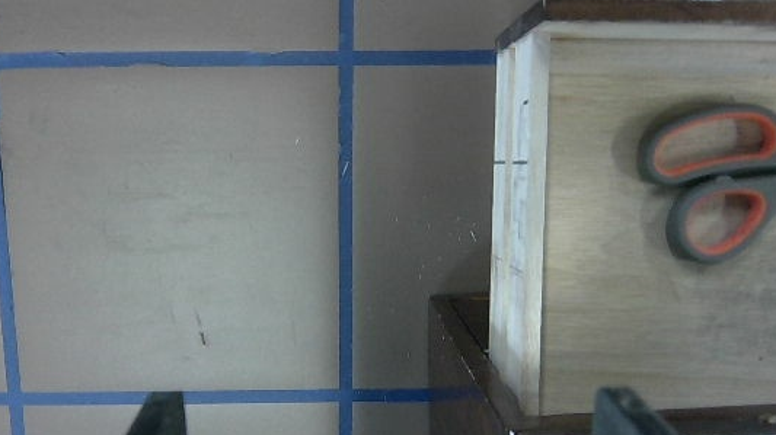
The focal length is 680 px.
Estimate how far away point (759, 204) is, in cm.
34.0
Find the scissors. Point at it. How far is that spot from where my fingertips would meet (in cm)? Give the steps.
Where the fingertips would meet: at (389, 396), depth ~ 15.9 cm
Scissors: at (731, 152), depth ~ 33.7 cm
Ahead = object depth - fingertip depth = 33.7 - 15.9 = 17.8 cm
Right of the fingertips ~ 18.3 cm
Down from the fingertips ~ -7.8 cm
Distance = sqrt(ahead**2 + right**2 + down**2) = sqrt(17.8**2 + 18.3**2 + (-7.8)**2) = 26.7 cm
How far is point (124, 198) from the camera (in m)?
0.463
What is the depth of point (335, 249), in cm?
47.0
